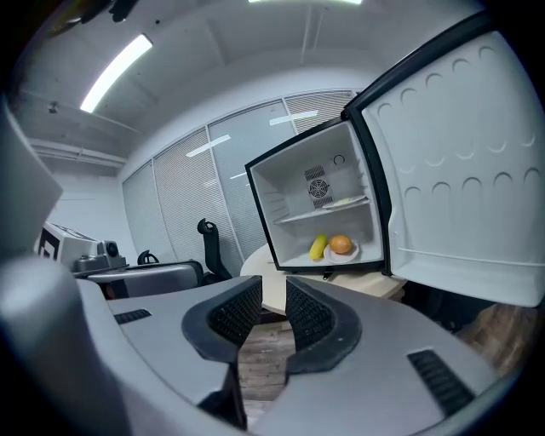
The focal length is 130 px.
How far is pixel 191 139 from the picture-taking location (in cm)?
149.0

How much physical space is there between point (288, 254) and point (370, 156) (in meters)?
0.464

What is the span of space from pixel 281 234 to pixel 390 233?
0.396m

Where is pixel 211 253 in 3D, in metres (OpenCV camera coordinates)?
(-0.676, 0.421, 1.298)

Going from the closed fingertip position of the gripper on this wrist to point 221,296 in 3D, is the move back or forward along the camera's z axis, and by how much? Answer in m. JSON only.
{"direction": "back", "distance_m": 0.037}

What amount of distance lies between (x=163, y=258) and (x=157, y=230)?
48.1 centimetres

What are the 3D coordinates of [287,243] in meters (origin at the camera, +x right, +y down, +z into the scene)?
(0.063, 0.127, 0.569)

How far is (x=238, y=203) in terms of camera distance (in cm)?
154.0

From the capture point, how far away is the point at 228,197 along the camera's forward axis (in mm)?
1540

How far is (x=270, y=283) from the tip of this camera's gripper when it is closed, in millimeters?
433

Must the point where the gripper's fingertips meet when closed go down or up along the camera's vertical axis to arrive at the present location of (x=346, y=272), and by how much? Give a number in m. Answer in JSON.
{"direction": "down", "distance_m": 0.145}

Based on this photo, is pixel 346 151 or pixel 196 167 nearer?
pixel 346 151

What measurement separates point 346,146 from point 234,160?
4.556ft

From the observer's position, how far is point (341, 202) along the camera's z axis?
393 millimetres

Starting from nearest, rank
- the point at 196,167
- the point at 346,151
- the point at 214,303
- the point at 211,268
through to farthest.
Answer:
the point at 214,303 → the point at 346,151 → the point at 211,268 → the point at 196,167

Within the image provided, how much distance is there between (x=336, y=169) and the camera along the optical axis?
1.624 ft

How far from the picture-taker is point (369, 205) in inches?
13.68

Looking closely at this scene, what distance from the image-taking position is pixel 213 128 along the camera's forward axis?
146.2 centimetres

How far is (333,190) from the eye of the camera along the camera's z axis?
0.521 m

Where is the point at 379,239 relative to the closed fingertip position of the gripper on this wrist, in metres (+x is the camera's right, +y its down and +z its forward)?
(0.312, 0.018, 0.198)

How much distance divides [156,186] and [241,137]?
60.50 inches

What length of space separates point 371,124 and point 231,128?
1743 millimetres

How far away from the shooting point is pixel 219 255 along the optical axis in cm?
124.9

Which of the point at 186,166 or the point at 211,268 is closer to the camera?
the point at 211,268

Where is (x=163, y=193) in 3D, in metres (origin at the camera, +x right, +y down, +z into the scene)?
(-1.676, -0.323, 1.589)

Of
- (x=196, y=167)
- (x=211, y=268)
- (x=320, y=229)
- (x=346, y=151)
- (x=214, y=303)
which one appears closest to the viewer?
(x=214, y=303)

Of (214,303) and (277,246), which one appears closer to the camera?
(214,303)
